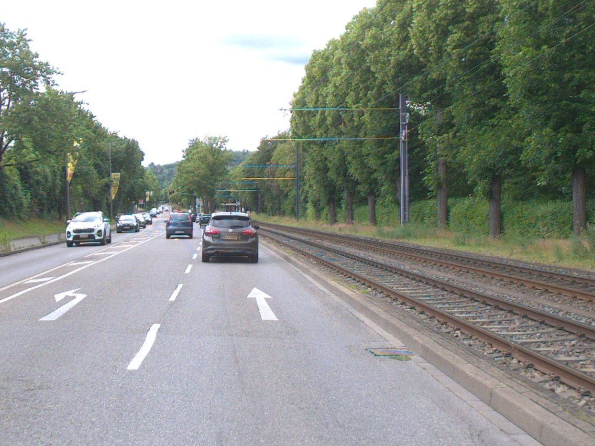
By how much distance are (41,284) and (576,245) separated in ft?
49.7

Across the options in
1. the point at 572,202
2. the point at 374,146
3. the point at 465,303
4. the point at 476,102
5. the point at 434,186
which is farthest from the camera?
the point at 374,146

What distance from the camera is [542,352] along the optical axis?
8575 millimetres

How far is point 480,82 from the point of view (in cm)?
3482

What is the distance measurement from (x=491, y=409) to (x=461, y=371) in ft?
3.49

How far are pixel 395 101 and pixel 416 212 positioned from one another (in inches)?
290

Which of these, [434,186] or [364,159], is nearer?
[434,186]

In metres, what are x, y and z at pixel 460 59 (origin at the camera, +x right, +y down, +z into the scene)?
(7.08, -6.79, 34.05)

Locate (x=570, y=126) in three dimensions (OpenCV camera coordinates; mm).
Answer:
(9402, -3171, 27245)

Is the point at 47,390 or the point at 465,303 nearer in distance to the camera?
the point at 47,390

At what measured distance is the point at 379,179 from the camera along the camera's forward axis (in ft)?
169

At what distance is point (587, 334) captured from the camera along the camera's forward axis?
416 inches

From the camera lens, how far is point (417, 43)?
118ft

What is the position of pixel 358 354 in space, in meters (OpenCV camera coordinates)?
(0.66, 1.38, 8.53)

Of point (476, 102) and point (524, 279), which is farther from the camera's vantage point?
point (476, 102)

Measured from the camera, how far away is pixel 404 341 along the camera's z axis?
31.1 feet

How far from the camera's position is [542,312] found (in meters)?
12.3

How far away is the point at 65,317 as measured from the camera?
1120cm

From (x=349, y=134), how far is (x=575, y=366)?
169ft

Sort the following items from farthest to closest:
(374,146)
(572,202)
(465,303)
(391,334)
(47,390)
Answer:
(374,146)
(572,202)
(465,303)
(391,334)
(47,390)

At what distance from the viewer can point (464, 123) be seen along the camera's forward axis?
3594cm

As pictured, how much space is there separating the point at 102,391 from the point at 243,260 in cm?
1871

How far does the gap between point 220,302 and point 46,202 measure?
1956 inches
